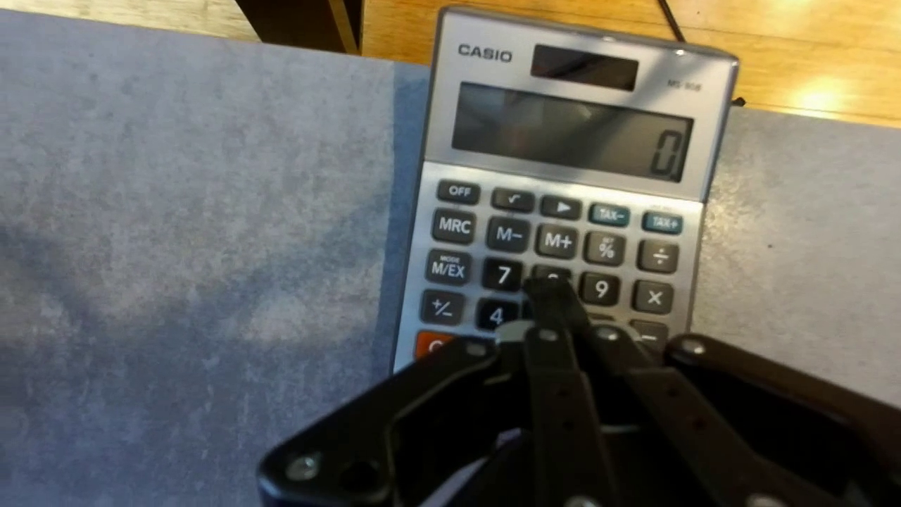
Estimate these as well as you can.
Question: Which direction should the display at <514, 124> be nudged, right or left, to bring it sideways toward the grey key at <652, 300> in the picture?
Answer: right

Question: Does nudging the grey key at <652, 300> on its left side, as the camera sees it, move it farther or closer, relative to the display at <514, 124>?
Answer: farther

